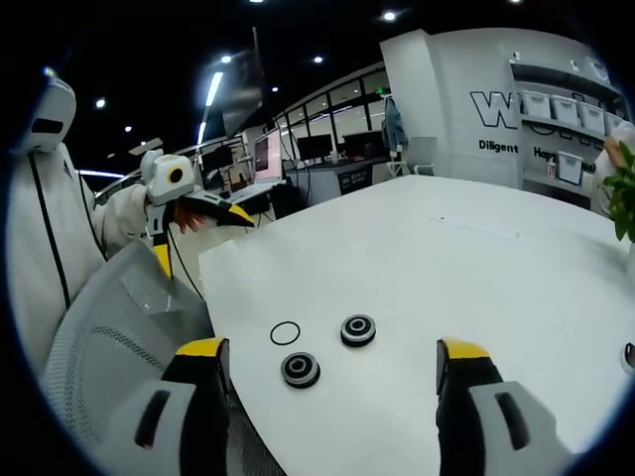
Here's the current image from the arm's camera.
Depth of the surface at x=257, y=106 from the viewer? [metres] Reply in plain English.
The camera is separated from the surface at x=257, y=106 by 0.568 m.
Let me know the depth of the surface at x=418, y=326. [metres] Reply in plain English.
From where the picture was taken, the surface at x=418, y=326 is about 0.234 m away.
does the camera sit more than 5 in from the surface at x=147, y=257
Yes
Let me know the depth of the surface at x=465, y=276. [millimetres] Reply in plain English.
The distance from the camera to the surface at x=465, y=276 is 292 mm.
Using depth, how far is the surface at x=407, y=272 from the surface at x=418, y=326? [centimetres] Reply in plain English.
The estimated distance from the surface at x=418, y=326 to the surface at x=407, y=272 is 12.3 cm.
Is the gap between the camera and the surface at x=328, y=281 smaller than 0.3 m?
No
